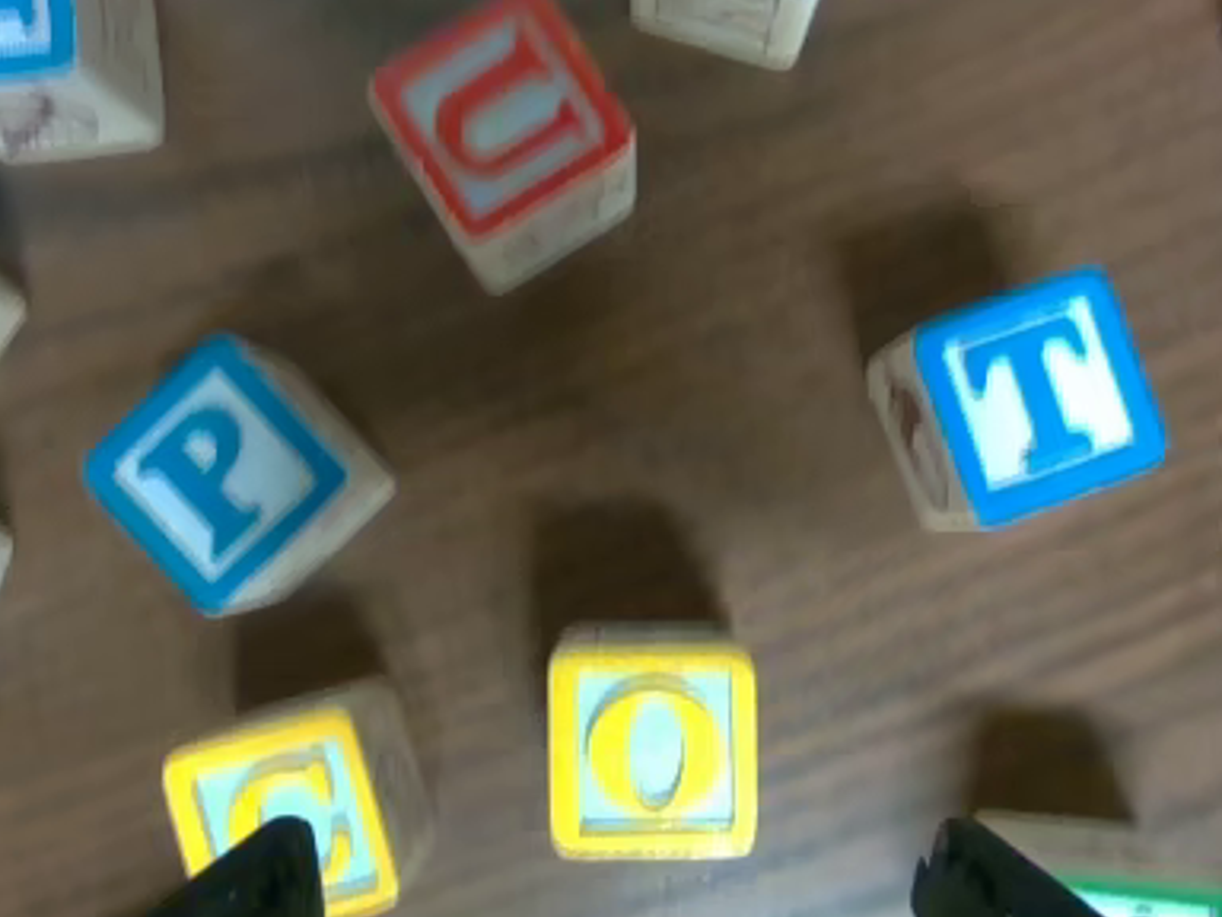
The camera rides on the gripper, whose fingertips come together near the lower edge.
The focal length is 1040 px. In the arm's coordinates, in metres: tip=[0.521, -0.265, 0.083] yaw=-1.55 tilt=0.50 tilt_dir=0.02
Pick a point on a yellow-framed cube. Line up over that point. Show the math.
Yellow-framed cube: at (650, 686)
Spot straight below the gripper: (606, 764)
Offset right in the image ≈ 0.006 m
Offset up in the image ≈ 0.012 m
Image right, in the arm's axes = (cos(yaw), sin(yaw)) = (cos(-1.55), sin(-1.55)) = (0.021, -1.000)
Image up, in the arm's axes = (-sin(yaw), cos(yaw)) = (1.000, 0.021)
Move = offset right × image right + offset up × image up = 0.006 × (0.021, -1.000) + 0.012 × (1.000, 0.021) = (0.012, -0.006) m
Goal = tip + move = (0.521, -0.265) + (0.012, -0.006) = (0.533, -0.271) m
Length of the move = √(0.012² + (-0.006)²) = 0.013 m
Lined up already (within 0.02 m)? 0.013 < 0.02, so yes
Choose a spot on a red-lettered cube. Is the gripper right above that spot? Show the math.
Red-lettered cube: at (501, 116)
Spot straight below the gripper: (606, 764)
Offset right in the image ≈ -0.016 m
Offset up in the image ≈ 0.094 m
Image right, in the arm's axes = (cos(yaw), sin(yaw)) = (cos(-1.55), sin(-1.55)) = (0.021, -1.000)
Image up, in the arm's axes = (-sin(yaw), cos(yaw)) = (1.000, 0.021)
Move = offset right × image right + offset up × image up = -0.016 × (0.021, -1.000) + 0.094 × (1.000, 0.021) = (0.094, 0.018) m
Goal = tip + move = (0.521, -0.265) + (0.094, 0.018) = (0.615, -0.247) m
Length of the move = √(0.094² + 0.018²) = 0.096 m
Lined up (within 0.02 m)? 0.096 ≥ 0.02, so no
